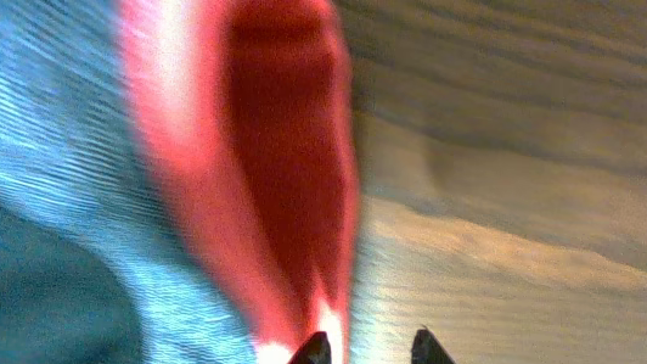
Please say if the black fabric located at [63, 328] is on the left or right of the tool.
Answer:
left
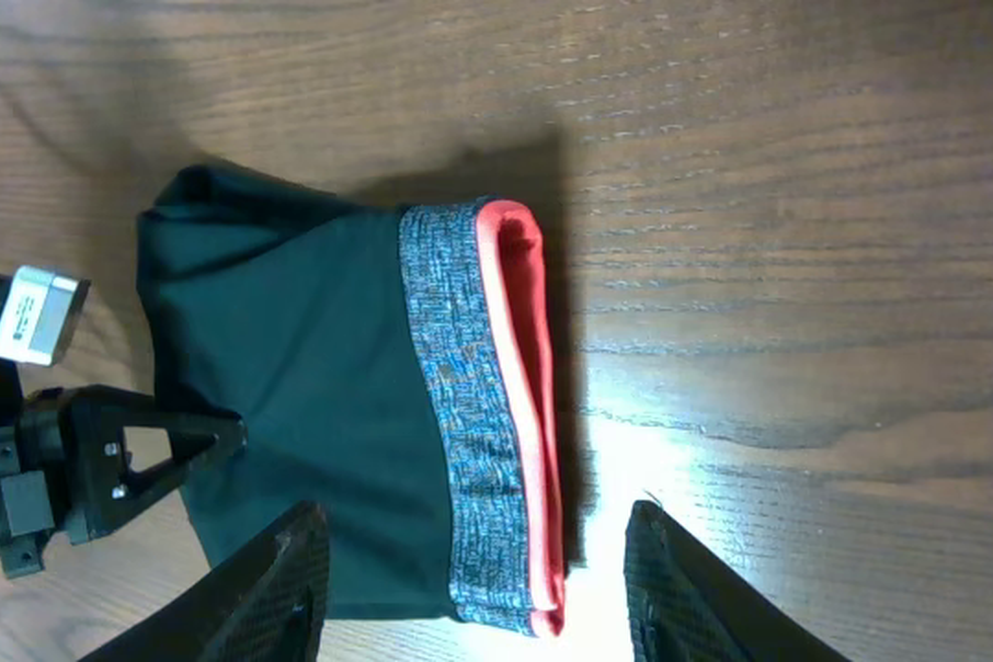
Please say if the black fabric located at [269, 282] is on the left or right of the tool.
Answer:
left
